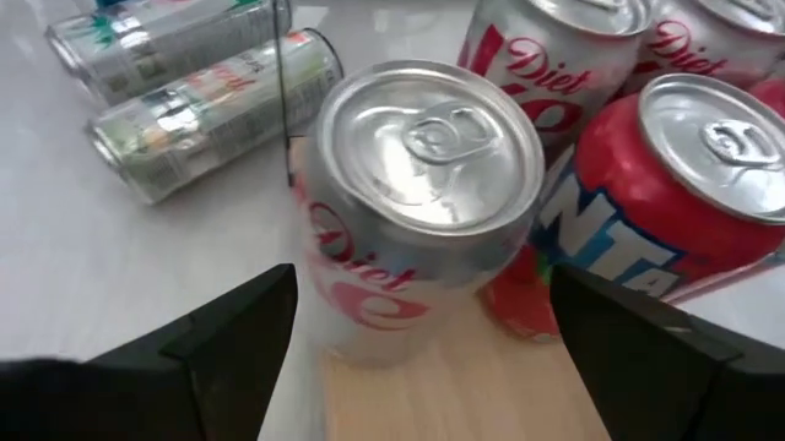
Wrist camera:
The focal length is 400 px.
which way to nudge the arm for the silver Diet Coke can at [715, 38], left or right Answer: right
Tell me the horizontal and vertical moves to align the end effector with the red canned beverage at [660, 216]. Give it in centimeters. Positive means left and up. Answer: (-6.5, +1.9)
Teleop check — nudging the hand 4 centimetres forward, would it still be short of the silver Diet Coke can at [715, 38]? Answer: yes
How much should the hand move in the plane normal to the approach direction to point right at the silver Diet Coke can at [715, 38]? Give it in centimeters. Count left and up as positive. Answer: (-11.8, +6.9)
